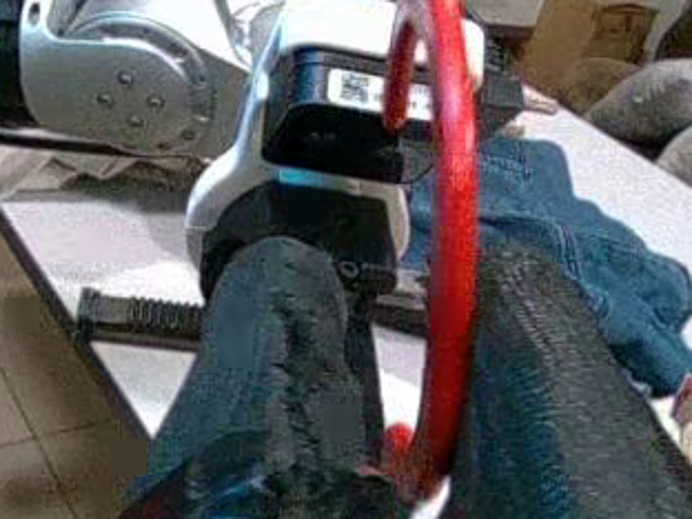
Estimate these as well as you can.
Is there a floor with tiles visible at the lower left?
Yes
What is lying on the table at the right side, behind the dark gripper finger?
Blue denim clothing
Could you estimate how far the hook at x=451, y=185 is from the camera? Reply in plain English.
From the look of it, the hook at x=451, y=185 is 8.0 cm from the camera.
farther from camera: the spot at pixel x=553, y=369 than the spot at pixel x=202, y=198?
No.
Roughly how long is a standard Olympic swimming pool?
50 metres
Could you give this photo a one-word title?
Grasp
